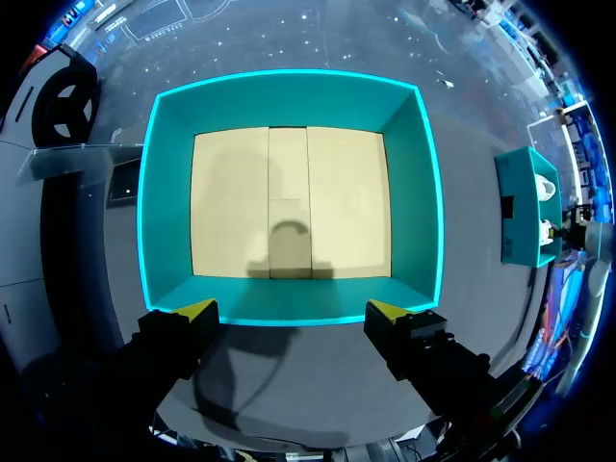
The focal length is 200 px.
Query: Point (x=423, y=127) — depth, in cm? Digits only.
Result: 20.6
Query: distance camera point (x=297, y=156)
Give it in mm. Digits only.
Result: 328
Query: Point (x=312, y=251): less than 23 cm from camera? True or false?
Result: false
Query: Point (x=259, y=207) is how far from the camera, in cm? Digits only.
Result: 32.8
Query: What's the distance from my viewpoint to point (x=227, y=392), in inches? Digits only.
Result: 13.3
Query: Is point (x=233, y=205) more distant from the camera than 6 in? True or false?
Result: true
